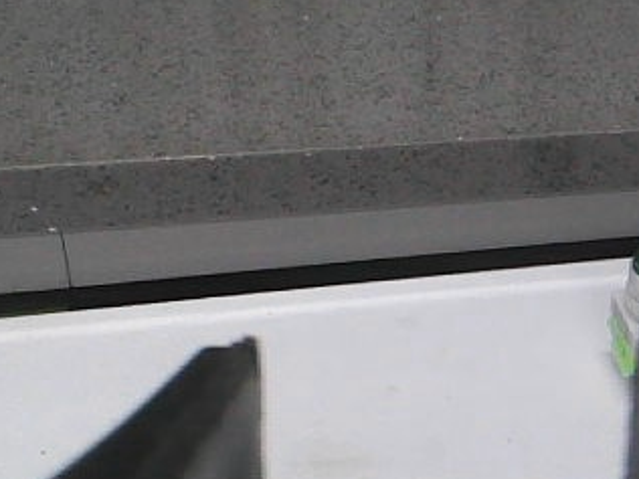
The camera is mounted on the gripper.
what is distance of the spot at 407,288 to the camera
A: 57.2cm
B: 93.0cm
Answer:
A
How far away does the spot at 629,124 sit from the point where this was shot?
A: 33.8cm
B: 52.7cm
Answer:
B
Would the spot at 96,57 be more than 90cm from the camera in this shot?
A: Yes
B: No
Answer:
B
